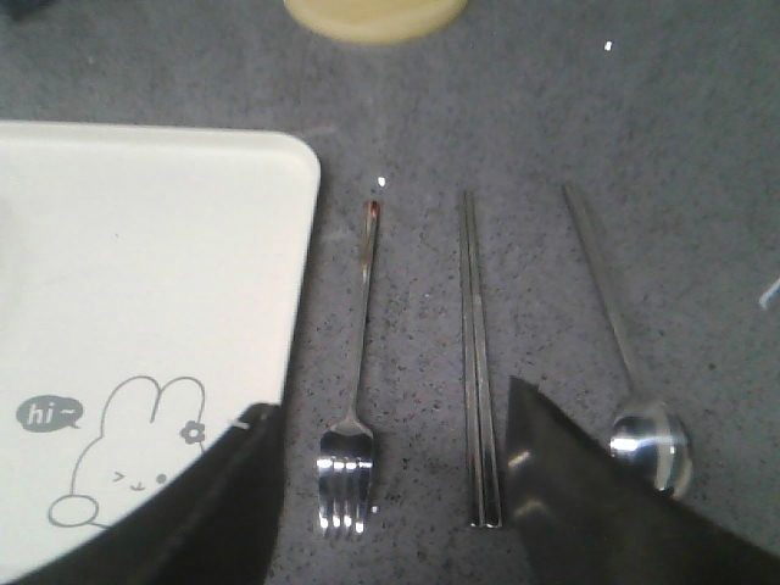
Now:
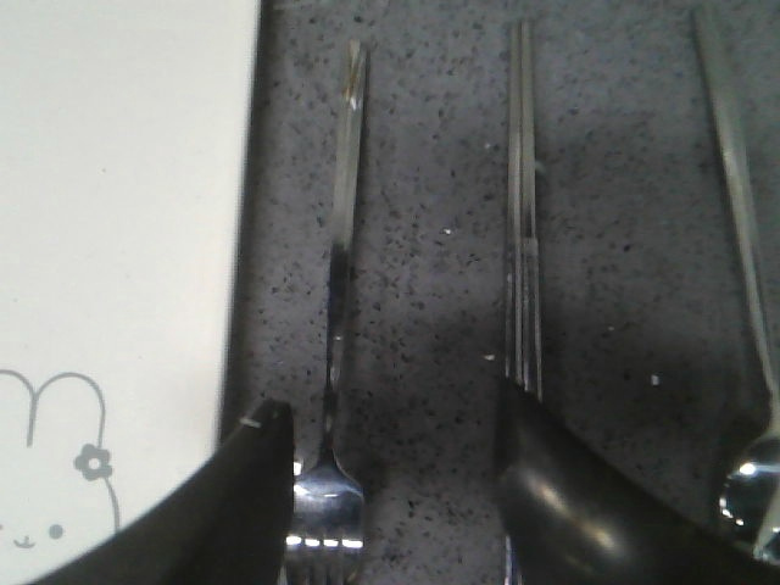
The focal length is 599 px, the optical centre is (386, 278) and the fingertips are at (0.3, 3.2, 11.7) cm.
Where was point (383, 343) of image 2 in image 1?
[386, 359]
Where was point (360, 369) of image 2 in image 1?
[371, 375]
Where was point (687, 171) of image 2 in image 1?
[569, 262]
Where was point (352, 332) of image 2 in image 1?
[367, 353]
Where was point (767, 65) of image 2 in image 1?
[610, 209]
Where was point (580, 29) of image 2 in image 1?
[500, 194]
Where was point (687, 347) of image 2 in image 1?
[581, 360]
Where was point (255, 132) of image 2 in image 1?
[311, 245]
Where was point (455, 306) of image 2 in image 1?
[432, 337]
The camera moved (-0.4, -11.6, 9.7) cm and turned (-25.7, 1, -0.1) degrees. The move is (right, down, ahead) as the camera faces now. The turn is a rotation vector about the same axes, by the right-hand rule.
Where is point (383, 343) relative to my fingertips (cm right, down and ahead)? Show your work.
In image 1: (386, 359)
Lens distortion: small
Corrected for the turn = (386, 359) rotated by (25.7, -1, 0.1) degrees = (375, 83)
Parallax in y = 83 - 343 = -260 px
Pixels from centre = 83 - 278 = -195 px
Depth = (focal length * move down - pixels from centre * move ahead) / parallax = (599 * (-11.6) - (-195) * 9.7) / (-260) = (-6948.4 - (-1891.5)) / (-260) = -5056.9 / (-260) = 19.4 cm
Right of the camera = (x - centre x) * depth / focal length = (383 - 386) * 19.4 / 599 = -0.1 cm
Down from the camera = (y - centre y) * depth / focal length = (343 - 278) * 19.4 / 599 = 2.1 cm
Offset = (right, down, depth) - fingertips = (-0.1, 2.1, 19.4) - (0.3, 3.2, 11.7) = (-0.4, -1.1, 7.7) cm
Is that point where the fingertips would close? no
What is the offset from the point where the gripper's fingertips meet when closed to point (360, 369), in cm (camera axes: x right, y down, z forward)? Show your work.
In image 1: (371, 375)
Lens distortion: small
Corrected for the turn = (371, 375) rotated by (25.7, -1, 0.1) degrees = (360, 100)
Parallax in y = 100 - 369 = -269 px
Pixels from centre = 100 - 278 = -178 px
Depth = (focal length * move down - pixels from centre * move ahead) / parallax = (599 * (-11.6) - (-178) * 9.7) / (-269) = (-6948.4 - (-1726.6)) / (-269) = -5221.8 / (-269) = 19.4 cm
Right of the camera = (x - centre x) * depth / focal length = (360 - 386) * 19.4 / 599 = -0.8 cm
Down from the camera = (y - centre y) * depth / focal length = (369 - 278) * 19.4 / 599 = 2.9 cm
Offset = (right, down, depth) - fingertips = (-0.8, 2.9, 19.4) - (0.3, 3.2, 11.7) = (-1.1, -0.3, 7.7) cm
Is that point where the fingertips would close? no
